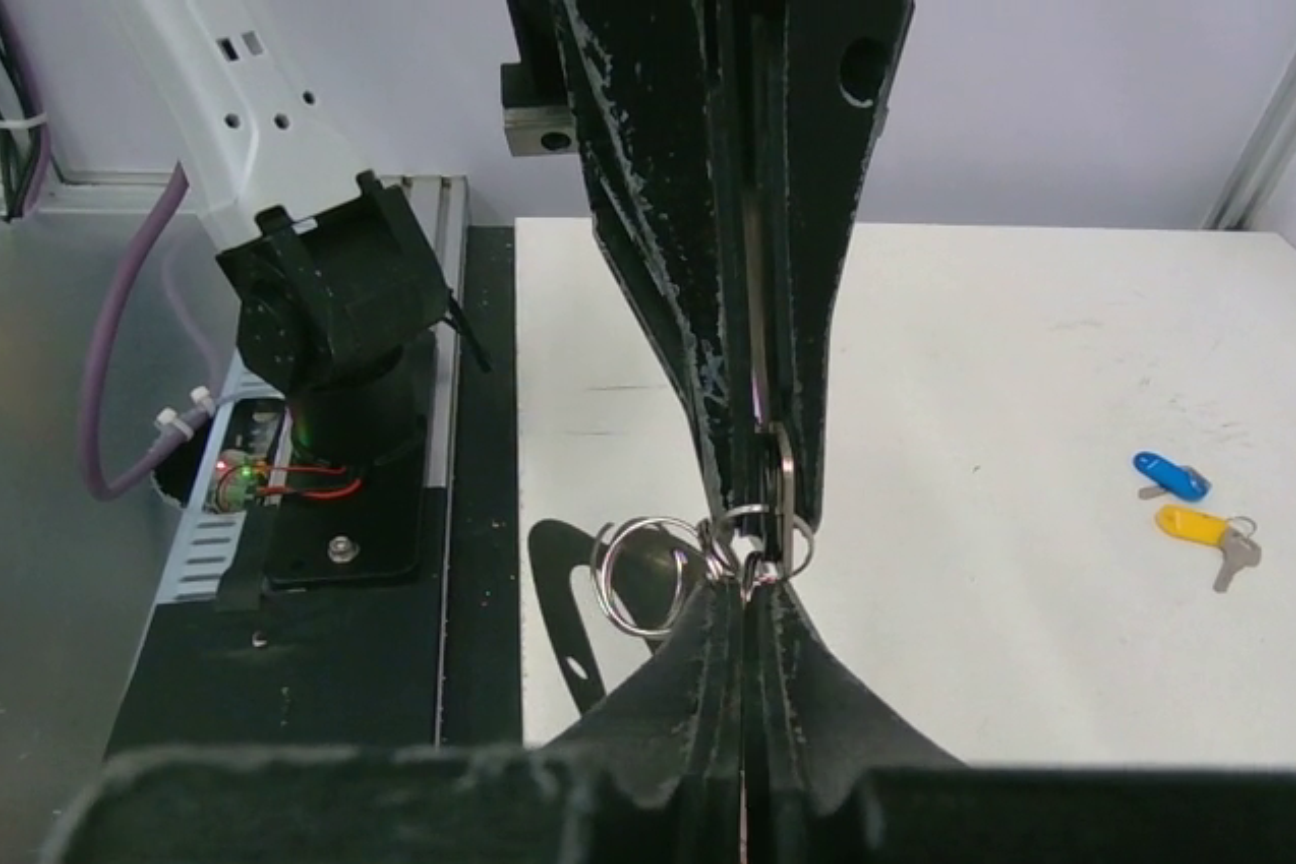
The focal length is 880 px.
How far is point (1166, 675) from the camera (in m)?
0.449
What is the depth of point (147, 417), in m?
0.490
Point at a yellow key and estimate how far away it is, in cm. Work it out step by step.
Location: (1187, 523)
Endpoints: (1155, 516), (1223, 532)
Span in the image = sqrt((1223 - 1155)^2 + (532 - 516)^2) = 70 px
Actual span ≈ 4.1 cm
Depth = focal length * actual span / span in the image = 880 * 4.1 / 70 = 51.5 cm
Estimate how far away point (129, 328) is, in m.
0.539
